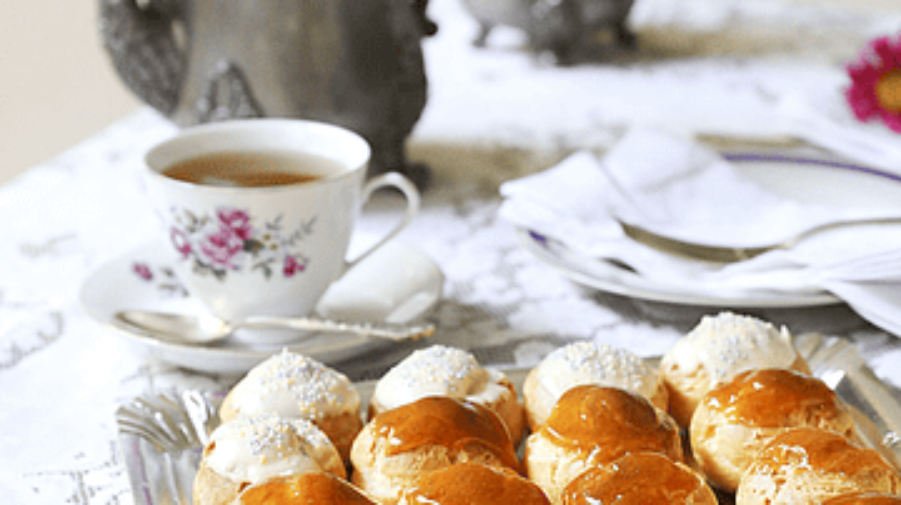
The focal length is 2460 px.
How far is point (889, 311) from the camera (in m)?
0.933
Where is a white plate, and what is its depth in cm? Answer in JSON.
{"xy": [794, 186], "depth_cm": 107.7}
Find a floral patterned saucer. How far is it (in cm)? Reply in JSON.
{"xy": [241, 348], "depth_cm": 91.4}
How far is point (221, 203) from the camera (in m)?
0.906
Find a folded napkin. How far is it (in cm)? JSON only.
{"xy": [747, 216], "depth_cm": 103.3}
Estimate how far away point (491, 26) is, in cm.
128.3
